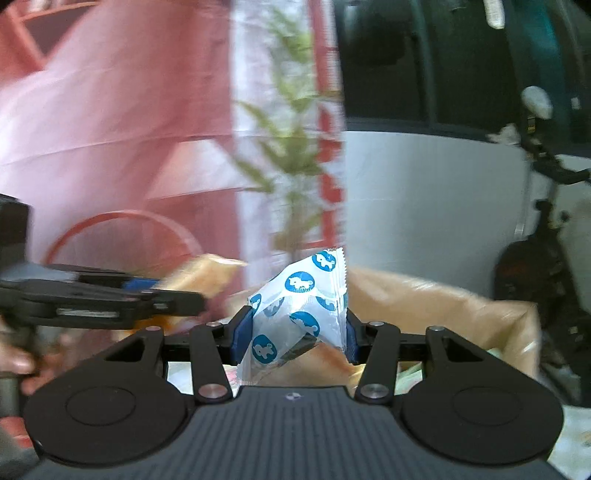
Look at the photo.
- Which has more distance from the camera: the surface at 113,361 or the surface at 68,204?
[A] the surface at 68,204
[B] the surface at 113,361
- A
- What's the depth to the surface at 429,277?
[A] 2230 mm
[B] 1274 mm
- B
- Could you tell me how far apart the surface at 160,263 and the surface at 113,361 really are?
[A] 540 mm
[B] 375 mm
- A
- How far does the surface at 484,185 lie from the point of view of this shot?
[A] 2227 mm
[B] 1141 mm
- B
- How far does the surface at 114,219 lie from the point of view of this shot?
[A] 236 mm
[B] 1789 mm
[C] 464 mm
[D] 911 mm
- C
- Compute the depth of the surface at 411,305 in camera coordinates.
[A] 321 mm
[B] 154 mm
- A
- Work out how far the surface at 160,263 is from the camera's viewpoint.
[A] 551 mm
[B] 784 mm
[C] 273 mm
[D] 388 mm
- A
